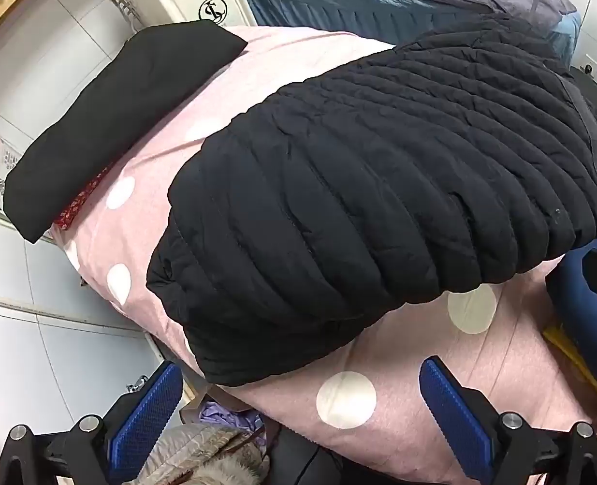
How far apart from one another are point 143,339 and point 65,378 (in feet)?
1.45

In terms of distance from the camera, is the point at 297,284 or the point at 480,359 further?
the point at 480,359

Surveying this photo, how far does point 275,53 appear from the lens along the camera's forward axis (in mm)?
530

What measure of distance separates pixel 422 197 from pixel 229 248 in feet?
0.30

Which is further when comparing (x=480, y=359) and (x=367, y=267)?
(x=480, y=359)

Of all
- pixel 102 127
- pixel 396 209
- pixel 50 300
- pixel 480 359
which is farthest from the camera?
pixel 50 300

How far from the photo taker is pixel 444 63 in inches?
6.92

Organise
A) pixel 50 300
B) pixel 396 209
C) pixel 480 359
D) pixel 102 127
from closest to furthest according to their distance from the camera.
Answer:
pixel 396 209 → pixel 480 359 → pixel 102 127 → pixel 50 300

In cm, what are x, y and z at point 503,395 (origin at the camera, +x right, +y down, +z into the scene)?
(23.6, 16.6, 24.2)

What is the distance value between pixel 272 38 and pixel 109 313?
3.207ft

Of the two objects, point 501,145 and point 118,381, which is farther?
point 118,381

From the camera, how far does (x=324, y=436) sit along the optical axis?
0.936 feet

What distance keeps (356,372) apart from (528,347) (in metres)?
0.21

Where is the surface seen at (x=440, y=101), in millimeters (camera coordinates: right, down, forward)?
(91, -93, 160)

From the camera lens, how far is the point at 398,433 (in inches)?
10.67

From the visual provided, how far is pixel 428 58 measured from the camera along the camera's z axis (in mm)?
186

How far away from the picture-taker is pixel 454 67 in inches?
6.71

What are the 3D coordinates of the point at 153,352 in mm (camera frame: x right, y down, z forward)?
(-518, 380, 908)

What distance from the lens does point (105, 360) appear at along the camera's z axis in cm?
66.7

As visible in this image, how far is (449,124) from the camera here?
14.5 centimetres

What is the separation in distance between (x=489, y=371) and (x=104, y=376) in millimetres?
850

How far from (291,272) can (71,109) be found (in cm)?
67.8

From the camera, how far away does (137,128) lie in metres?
0.47
